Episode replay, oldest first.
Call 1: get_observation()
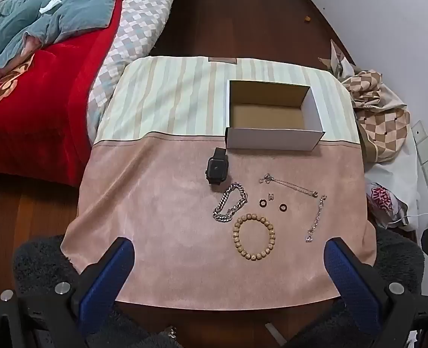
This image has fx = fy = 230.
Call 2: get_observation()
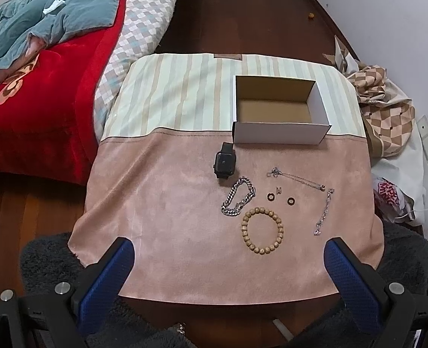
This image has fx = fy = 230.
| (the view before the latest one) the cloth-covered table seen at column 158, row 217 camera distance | 39.3 cm |
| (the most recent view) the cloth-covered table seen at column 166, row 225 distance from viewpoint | 38.8 cm |
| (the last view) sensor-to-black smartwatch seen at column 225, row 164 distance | 38.2 cm |
